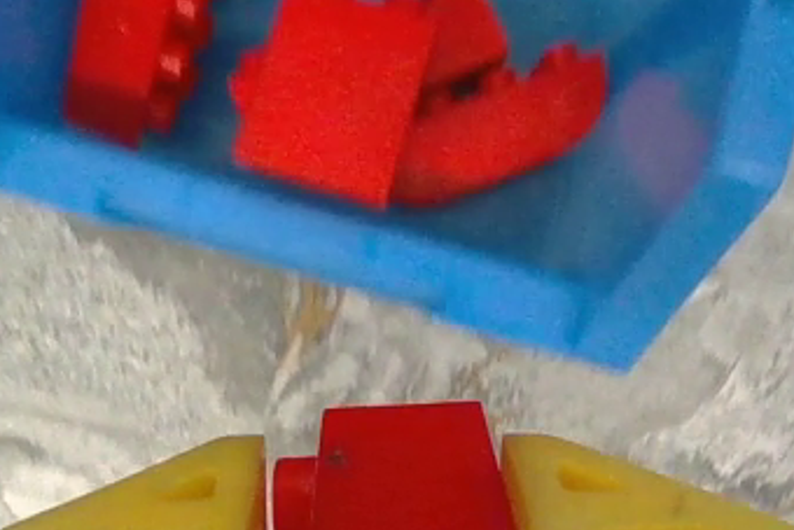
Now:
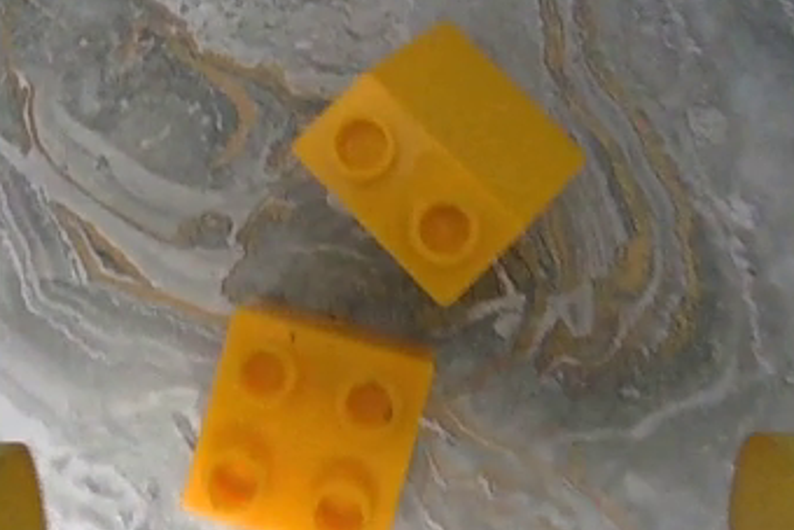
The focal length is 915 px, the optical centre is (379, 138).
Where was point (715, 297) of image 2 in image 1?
out of view
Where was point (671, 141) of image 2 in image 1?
out of view
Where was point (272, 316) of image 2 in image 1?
out of view
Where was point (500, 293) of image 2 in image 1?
out of view
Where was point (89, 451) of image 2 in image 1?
out of view
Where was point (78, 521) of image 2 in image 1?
out of view
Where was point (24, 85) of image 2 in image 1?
out of view
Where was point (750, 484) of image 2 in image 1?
on the gripper
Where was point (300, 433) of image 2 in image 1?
out of view
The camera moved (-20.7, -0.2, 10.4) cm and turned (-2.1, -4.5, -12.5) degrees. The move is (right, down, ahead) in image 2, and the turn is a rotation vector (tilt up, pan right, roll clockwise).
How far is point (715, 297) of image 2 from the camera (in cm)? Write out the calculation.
Match in image 1: out of view, so can't triangulate
Depth by eye ≈ 15.1 cm
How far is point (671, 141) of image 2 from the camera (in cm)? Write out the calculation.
Match in image 1: out of view, so can't triangulate
Depth by eye ≈ 15.4 cm
